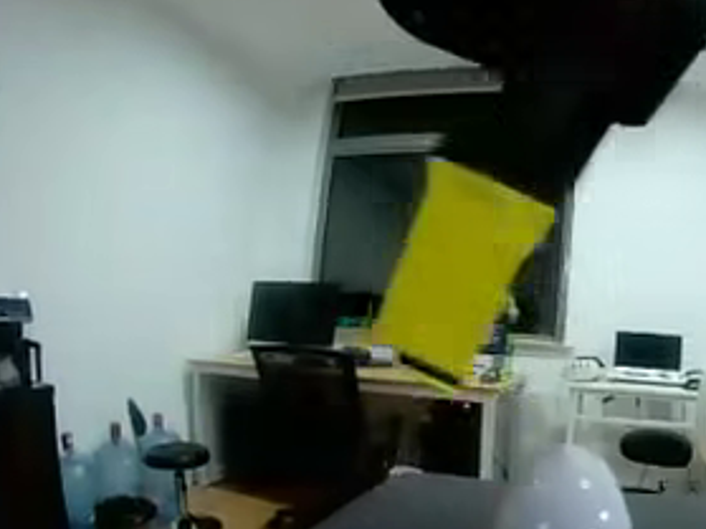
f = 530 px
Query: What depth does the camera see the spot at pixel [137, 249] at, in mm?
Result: 2494
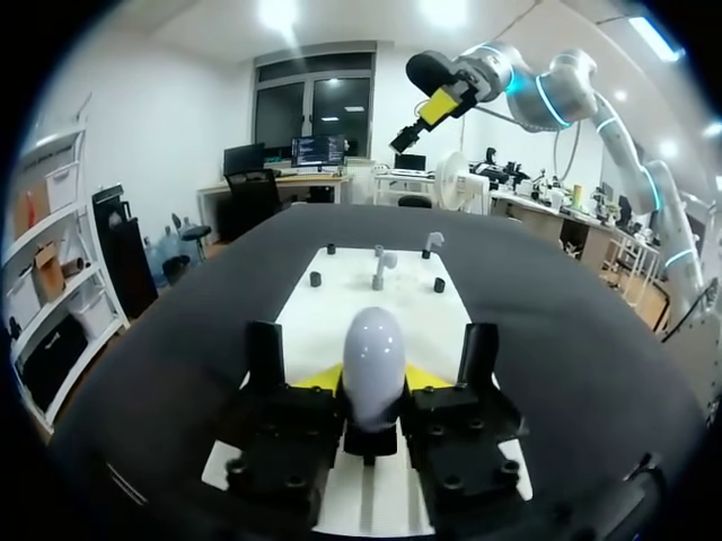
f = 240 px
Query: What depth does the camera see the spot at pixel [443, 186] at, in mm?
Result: 1086
